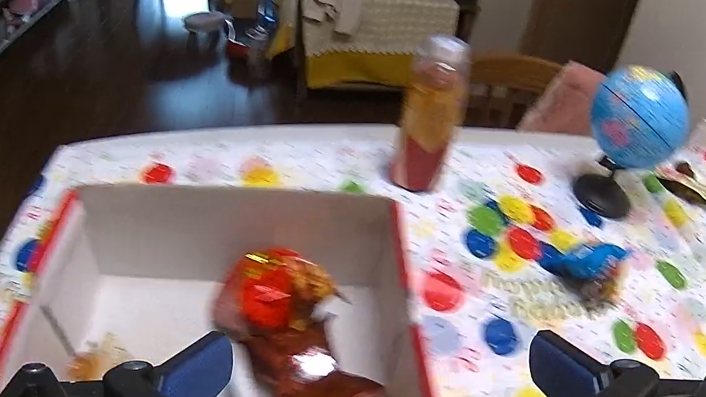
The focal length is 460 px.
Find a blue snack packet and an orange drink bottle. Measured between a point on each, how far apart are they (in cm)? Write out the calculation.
Blue snack packet: pixel (588, 262), depth ≈ 45.7 cm
Orange drink bottle: pixel (430, 110), depth ≈ 49.4 cm
Difference across the image ≈ 23.4 cm
Depth difference = 49.4 − 45.7 = 3.7 cm
Total distance = √(difference across the image² + depth difference²) = √(23.4² + 3.7²) = 23.7 cm
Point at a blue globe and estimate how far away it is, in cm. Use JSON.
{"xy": [637, 123], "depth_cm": 49.0}
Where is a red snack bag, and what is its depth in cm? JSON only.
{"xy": [276, 296], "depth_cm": 32.7}
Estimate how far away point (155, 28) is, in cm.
274.0
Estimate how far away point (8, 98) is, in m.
1.89
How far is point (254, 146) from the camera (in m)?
0.58
